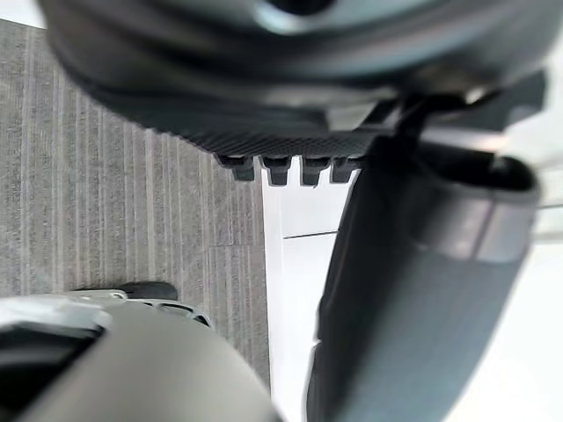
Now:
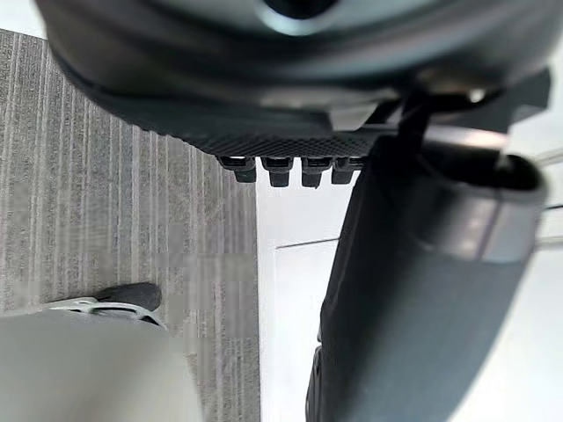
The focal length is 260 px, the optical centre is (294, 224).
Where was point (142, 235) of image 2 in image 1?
[158, 225]
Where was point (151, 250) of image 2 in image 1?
[166, 239]
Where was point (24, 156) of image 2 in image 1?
[42, 150]
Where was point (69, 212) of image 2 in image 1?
[87, 204]
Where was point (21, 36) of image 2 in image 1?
[34, 29]
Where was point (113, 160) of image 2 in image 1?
[127, 153]
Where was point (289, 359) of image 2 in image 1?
[298, 340]
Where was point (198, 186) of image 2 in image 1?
[208, 179]
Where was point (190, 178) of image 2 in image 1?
[200, 171]
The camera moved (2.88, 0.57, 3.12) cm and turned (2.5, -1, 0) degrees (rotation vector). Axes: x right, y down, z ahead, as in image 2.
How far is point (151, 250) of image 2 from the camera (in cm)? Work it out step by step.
Match in image 1: (166, 239)
Lens distortion: small
With the camera's turn undone = (166, 239) rotated by (-2.5, 1, 0) degrees = (171, 250)
Shift in x = 171 − 151 = 20 px
Pixels from centre = 171 − 294 = -123 px
Depth = (focal length × move right − pixels from centre × move ahead) ÷ shift = (260 × 2.88 − (-123) × 3.12) ÷ 20 = (748.8 − (-383.76)) ÷ 20 = 1132.56 ÷ 20 = 56.6 cm
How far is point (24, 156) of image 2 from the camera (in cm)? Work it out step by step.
Match in image 1: (42, 150)
Lens distortion: too large to triangulate
Depth ≈ 46.3 cm
